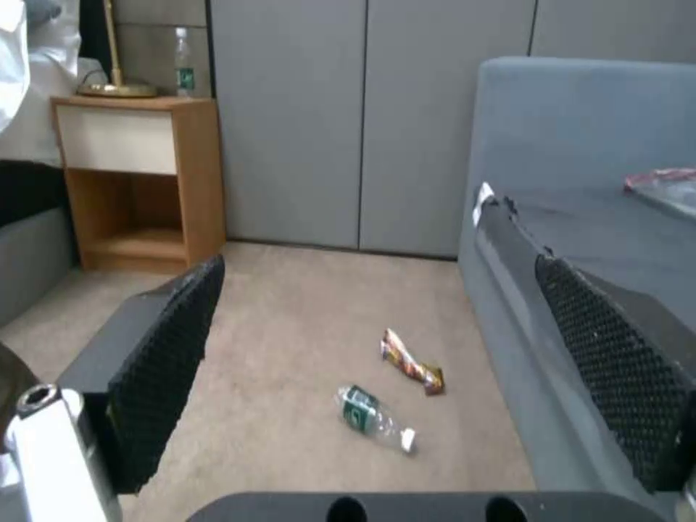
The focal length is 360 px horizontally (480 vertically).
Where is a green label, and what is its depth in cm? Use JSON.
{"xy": [361, 404], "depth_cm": 70.0}
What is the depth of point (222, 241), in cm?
148.0
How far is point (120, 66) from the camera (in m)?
1.240
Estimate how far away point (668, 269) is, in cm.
51.5
